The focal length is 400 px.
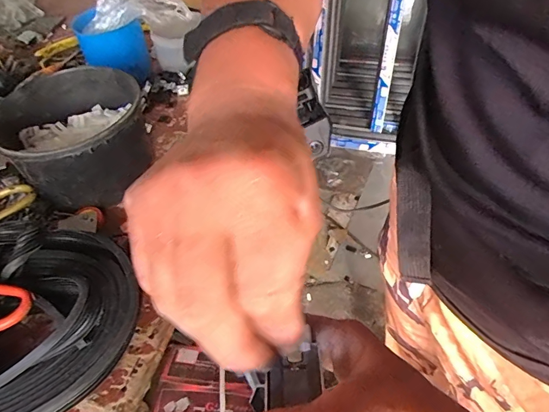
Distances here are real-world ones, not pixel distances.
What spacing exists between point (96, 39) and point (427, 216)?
556mm

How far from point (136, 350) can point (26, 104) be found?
0.338m

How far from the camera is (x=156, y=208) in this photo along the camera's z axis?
15.7 cm

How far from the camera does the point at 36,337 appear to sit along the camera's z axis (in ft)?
1.331

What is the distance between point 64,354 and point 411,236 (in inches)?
12.70

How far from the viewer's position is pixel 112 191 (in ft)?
1.617

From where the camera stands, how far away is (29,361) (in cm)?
34.2

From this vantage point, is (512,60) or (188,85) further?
(188,85)

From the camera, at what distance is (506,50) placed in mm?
203

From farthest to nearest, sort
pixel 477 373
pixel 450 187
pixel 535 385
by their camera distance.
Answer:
pixel 477 373 > pixel 535 385 > pixel 450 187

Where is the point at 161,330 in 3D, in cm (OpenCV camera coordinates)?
(-11.6, 12.7, 40.8)

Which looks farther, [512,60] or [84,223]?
[84,223]

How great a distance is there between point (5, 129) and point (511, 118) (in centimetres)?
51.0

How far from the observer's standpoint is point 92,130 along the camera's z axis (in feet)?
1.724

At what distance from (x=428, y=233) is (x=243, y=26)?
208mm

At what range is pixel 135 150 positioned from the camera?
1.682ft

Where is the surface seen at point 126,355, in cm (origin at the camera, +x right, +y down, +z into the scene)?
(-14.4, 14.5, 38.8)

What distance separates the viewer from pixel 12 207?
1.461ft

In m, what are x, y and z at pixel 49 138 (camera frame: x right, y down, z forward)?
(-0.285, -0.085, 0.500)

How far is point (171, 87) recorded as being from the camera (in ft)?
2.218

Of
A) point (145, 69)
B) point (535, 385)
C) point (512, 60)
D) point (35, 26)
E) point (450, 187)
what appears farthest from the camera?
point (35, 26)

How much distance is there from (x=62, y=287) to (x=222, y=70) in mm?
314
